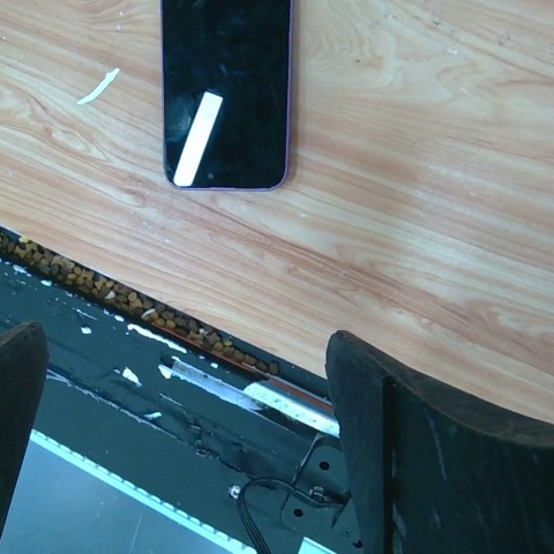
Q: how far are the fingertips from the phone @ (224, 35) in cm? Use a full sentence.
The phone @ (224, 35) sits 18.2 cm from the gripper's fingertips.
